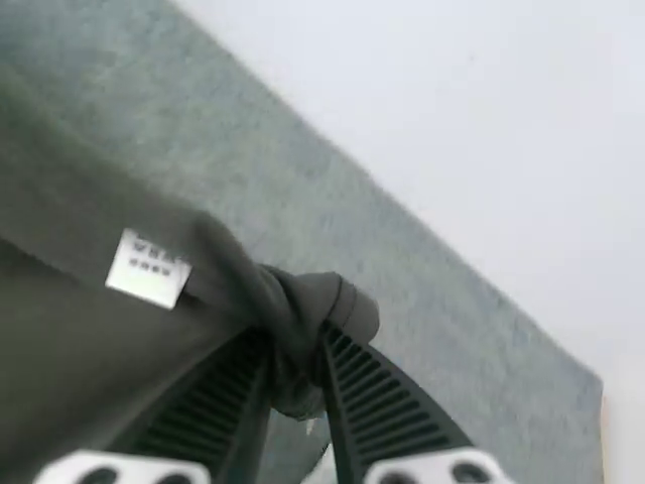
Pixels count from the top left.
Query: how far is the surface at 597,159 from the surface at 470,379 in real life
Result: roughly 212 mm
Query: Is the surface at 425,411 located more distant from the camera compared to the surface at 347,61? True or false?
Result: false
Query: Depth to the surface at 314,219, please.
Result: roughly 361 mm
